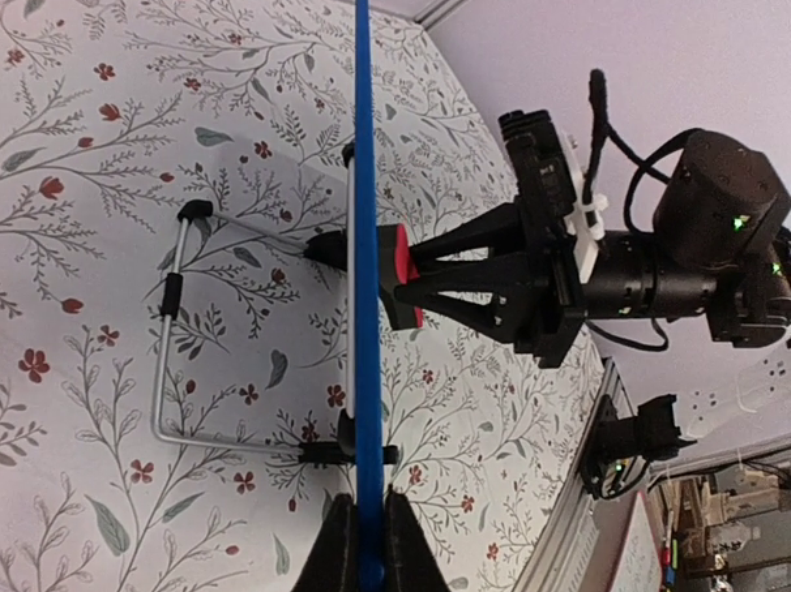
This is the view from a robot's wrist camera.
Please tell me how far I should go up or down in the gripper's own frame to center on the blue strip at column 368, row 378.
up 1.0 inches
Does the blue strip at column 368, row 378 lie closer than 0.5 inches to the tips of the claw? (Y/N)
N
